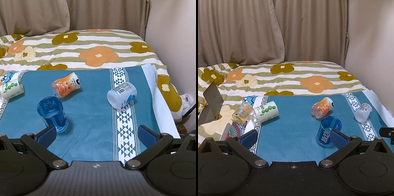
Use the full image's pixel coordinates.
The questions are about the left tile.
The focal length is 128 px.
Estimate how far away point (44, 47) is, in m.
1.05
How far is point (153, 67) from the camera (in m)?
0.48
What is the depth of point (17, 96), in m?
0.43
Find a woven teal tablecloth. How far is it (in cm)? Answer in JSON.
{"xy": [94, 110], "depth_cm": 38.5}
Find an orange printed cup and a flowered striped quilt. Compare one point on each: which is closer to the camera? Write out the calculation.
Orange printed cup: at (66, 87), depth ≈ 38.7 cm
Flowered striped quilt: at (94, 47), depth ≈ 98.7 cm
Comparison: 38.7 < 98.7
Answer: orange printed cup
